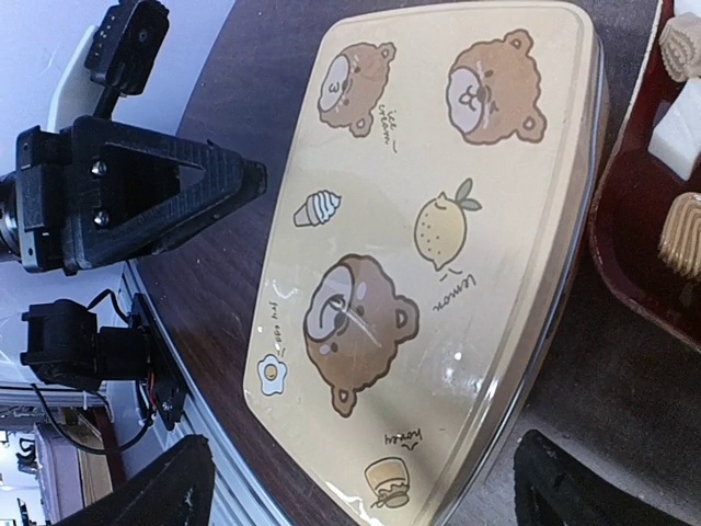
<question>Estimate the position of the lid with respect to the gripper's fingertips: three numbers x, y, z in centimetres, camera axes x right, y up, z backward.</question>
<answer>(2.2, 7.7, -1.4)</answer>
